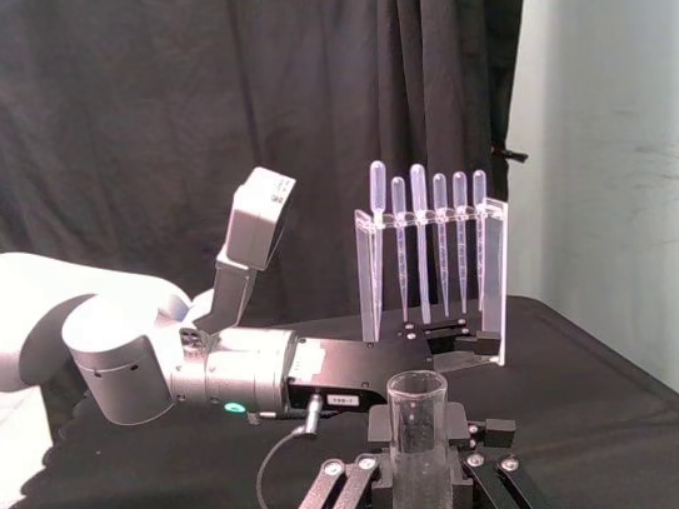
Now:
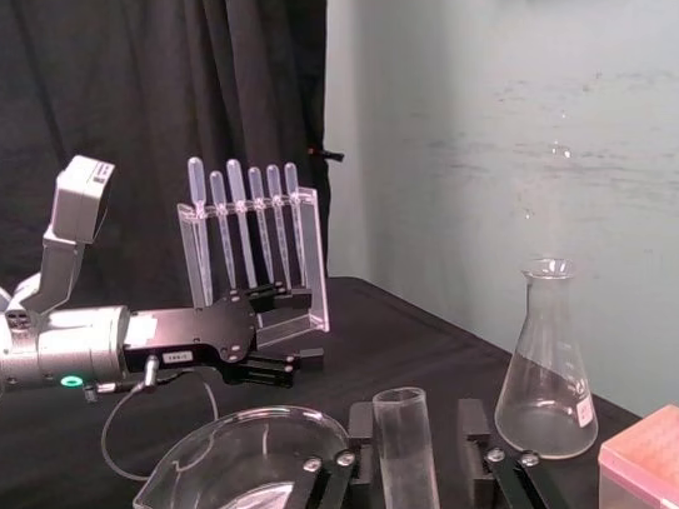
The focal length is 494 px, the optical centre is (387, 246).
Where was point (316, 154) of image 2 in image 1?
[497, 153]
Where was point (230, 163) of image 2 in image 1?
[414, 168]
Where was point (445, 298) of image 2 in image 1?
[635, 330]
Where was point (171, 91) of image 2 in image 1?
[357, 85]
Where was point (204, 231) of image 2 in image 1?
[380, 243]
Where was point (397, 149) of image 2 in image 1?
[591, 152]
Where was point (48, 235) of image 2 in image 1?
[221, 257]
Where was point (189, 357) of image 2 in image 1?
[355, 402]
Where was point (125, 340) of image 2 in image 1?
[290, 372]
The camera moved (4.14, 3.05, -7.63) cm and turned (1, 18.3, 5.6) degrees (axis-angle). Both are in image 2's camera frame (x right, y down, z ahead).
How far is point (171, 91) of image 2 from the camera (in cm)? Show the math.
In image 1: (357, 85)
Lens distortion: small
Corrected for the turn = (357, 85) rotated by (-1, -18.3, -5.6) degrees = (174, 94)
Disparity in x = 174 - 171 = 3 px, too small to triangulate
Depth ≈ 106.5 cm
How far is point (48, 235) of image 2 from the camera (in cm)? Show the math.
In image 1: (221, 257)
Lens distortion: small
Corrected for the turn = (221, 257) rotated by (-1, -18.3, -5.6) degrees = (19, 296)
Disparity in y = 296 - 235 = 61 px
Pixels from centre = 296 - 246 = 50 px
Depth = (focal length × move down - pixels from centre × move ahead) / disparity = (494 × 3.05 - 50 × (-7.63)) / 61 = (1506.7 - (-381.5)) / 61 = 1888.2 / 61 = 31.0 cm
